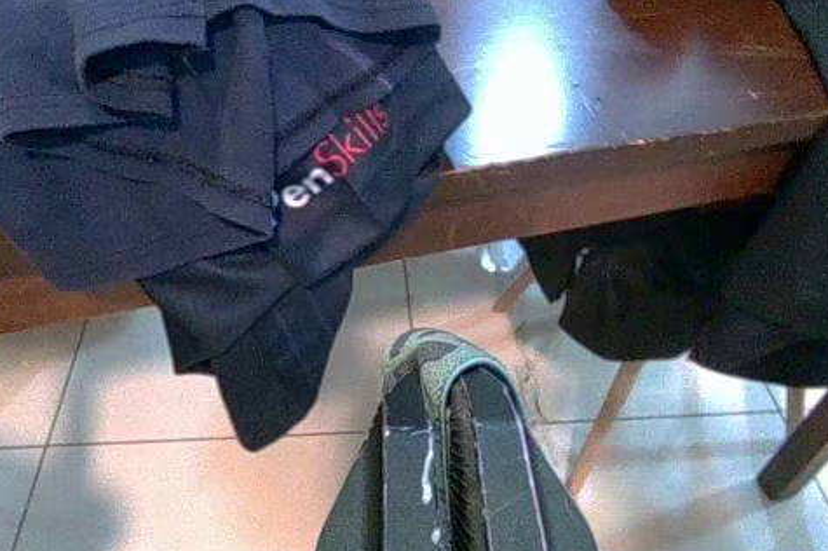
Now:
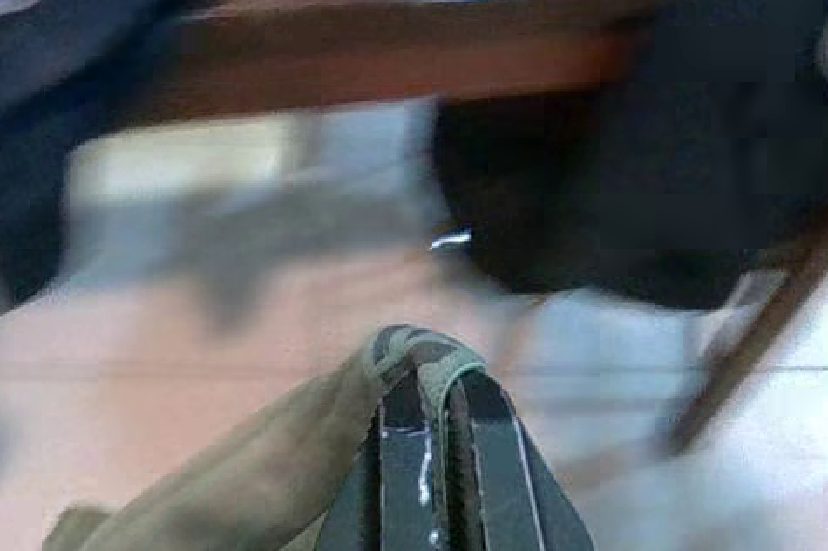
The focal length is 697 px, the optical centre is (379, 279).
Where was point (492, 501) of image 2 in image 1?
on the gripper
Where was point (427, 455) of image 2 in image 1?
on the gripper
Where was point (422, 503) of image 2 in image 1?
on the gripper
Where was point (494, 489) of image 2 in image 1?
on the gripper
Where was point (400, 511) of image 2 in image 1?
on the gripper
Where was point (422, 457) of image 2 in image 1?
on the gripper
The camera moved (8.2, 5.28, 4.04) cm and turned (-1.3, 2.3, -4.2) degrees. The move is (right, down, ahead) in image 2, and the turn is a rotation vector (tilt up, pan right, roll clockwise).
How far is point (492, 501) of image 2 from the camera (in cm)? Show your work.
Same point in image 1: it moves with the camera, so can't triangulate
Estimated depth ≈ 7.6 cm
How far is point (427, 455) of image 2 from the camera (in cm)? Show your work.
Same point in image 1: it moves with the camera, so can't triangulate
Estimated depth ≈ 8.2 cm
